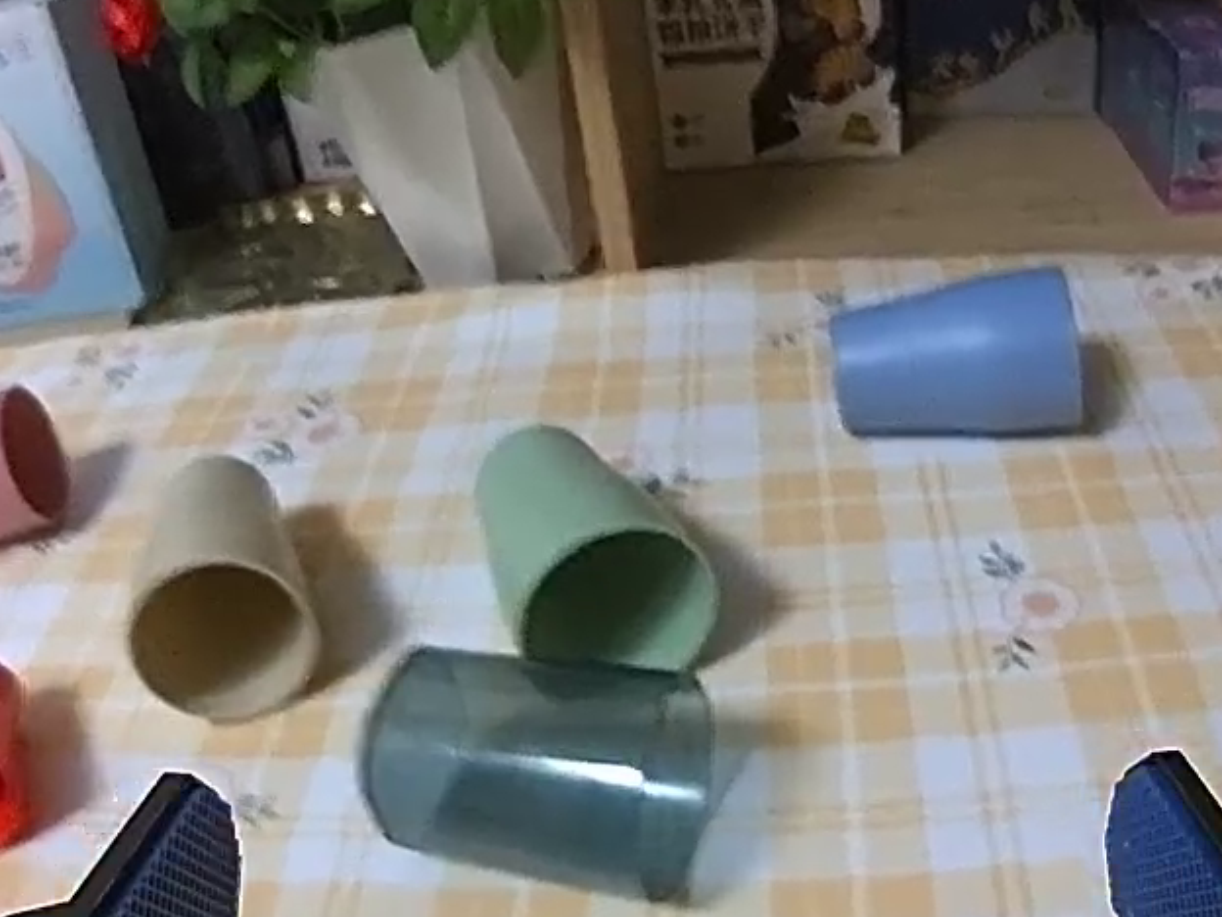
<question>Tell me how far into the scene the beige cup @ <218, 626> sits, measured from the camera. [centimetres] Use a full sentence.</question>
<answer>The beige cup @ <218, 626> lies at roughly 45.9 cm from the camera.</answer>
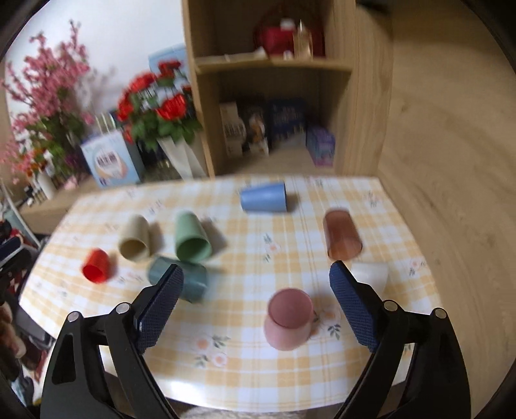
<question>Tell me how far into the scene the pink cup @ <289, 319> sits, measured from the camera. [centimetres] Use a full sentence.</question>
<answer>The pink cup @ <289, 319> lies at roughly 19.6 cm from the camera.</answer>
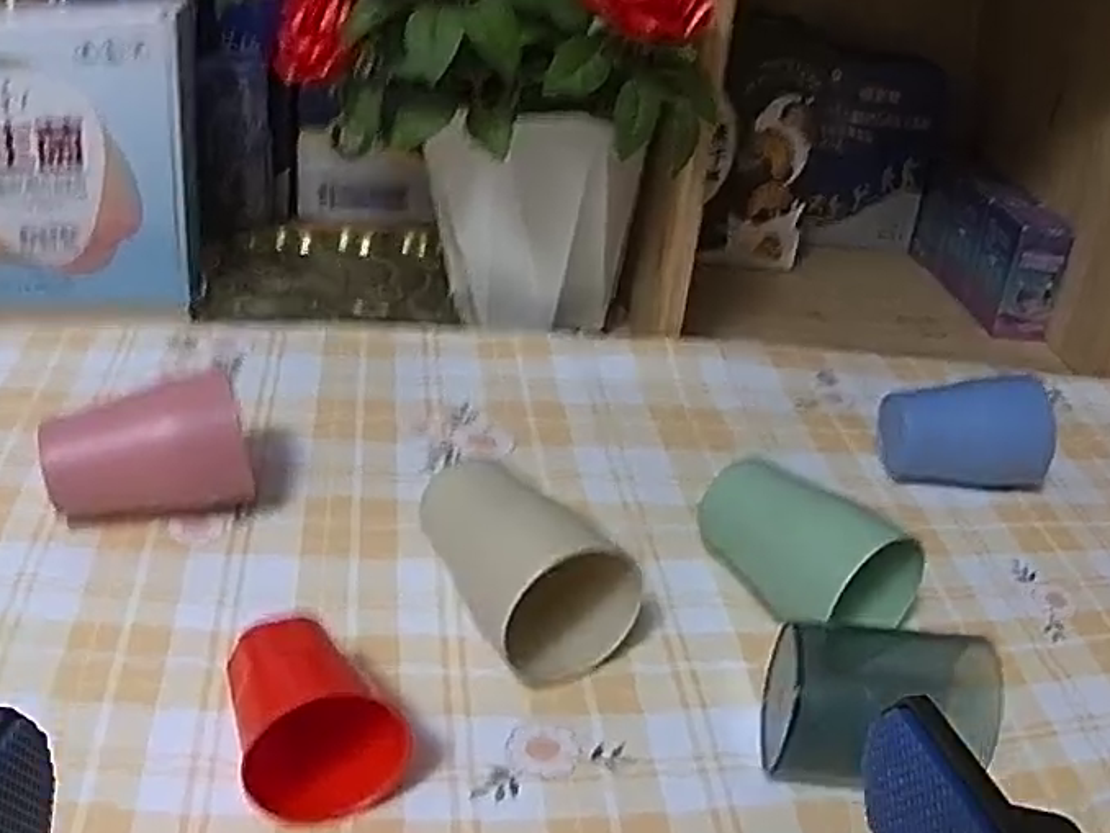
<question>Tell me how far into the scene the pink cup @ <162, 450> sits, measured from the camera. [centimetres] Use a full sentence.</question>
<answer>The pink cup @ <162, 450> lies at roughly 48.3 cm from the camera.</answer>
